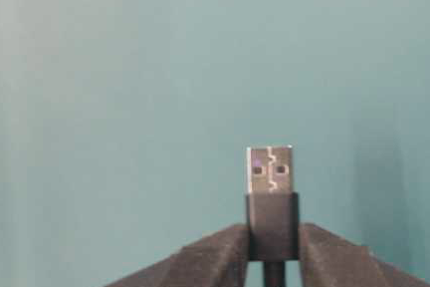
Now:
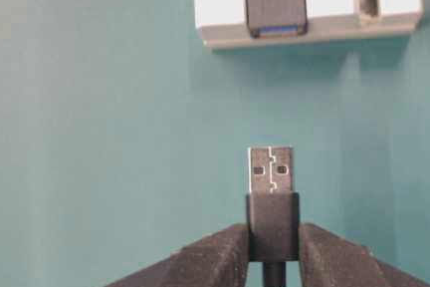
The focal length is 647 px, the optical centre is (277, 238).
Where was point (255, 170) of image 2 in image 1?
moved
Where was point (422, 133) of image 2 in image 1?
out of view
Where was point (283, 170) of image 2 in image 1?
moved
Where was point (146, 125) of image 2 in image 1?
out of view
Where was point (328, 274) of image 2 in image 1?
on the gripper
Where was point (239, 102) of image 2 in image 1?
out of view
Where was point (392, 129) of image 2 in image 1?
out of view
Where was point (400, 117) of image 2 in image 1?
out of view
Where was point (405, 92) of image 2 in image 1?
out of view
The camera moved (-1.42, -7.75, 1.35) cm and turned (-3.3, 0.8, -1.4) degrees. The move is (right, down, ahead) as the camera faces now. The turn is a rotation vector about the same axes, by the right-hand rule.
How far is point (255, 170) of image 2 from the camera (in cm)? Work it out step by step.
In image 1: it moved, so can't triangulate
Depth ≈ 16.6 cm
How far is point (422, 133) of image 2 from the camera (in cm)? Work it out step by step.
In image 1: out of view, so can't triangulate
Depth ≈ 19.8 cm
